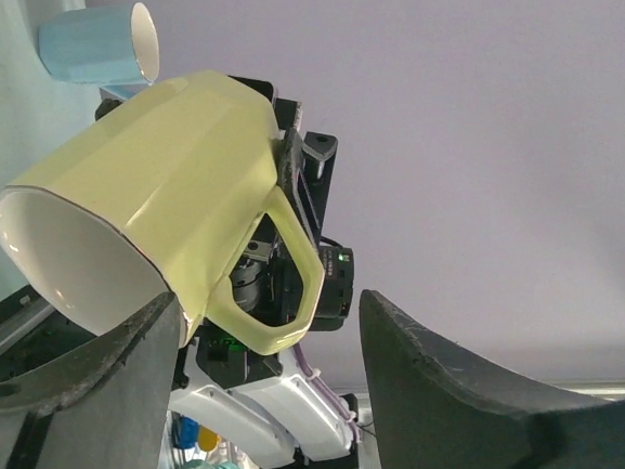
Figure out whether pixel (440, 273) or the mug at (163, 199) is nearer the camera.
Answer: The mug at (163, 199)
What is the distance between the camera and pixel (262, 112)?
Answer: 20.0 centimetres
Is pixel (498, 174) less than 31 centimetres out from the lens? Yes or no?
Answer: No
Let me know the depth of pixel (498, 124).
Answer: 68.4 centimetres
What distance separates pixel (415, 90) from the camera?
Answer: 67.1 centimetres
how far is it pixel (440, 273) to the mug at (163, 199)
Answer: 65.5 centimetres
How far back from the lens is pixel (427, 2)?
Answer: 64.1 centimetres
